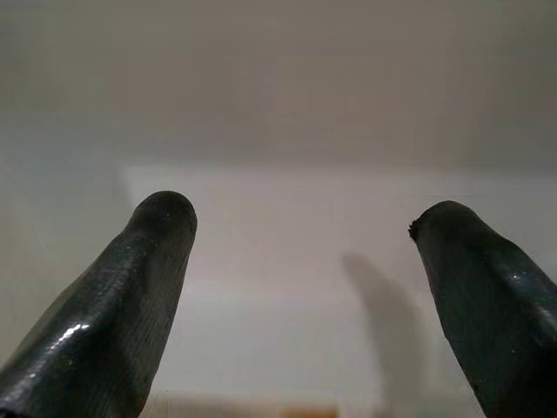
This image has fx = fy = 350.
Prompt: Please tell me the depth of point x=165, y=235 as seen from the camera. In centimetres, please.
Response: 7.6

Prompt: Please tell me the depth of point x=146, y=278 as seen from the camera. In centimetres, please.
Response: 6.5

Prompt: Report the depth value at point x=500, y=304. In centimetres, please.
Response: 6.4

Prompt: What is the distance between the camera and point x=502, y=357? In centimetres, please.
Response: 6.4

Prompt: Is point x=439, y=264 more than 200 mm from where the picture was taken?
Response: nope

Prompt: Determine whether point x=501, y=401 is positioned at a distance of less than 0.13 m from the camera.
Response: yep

